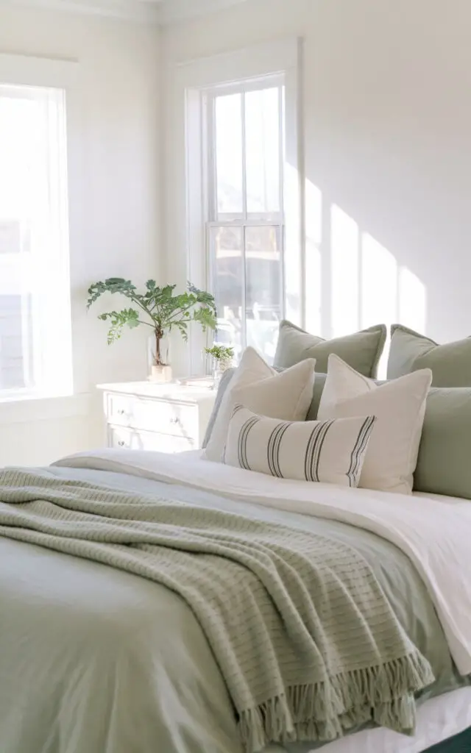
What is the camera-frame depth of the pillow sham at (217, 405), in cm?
393.4
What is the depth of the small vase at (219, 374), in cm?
502.7
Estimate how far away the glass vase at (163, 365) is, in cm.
539.1
